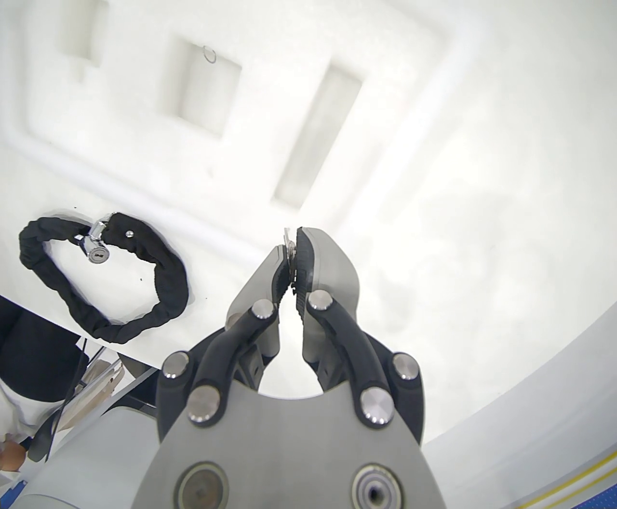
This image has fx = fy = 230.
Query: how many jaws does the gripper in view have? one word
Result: Two
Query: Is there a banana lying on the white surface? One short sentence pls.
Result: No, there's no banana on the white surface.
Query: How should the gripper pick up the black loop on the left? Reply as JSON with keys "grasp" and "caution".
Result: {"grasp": "pinch across one section of the black sleeve", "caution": "it looks flexible, so lift slowly and expect it to sag"}
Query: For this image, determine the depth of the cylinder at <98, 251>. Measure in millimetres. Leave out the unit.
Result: 221
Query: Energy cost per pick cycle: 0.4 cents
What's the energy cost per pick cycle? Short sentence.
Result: The energy cost is 0.4 cents per pick cycle.
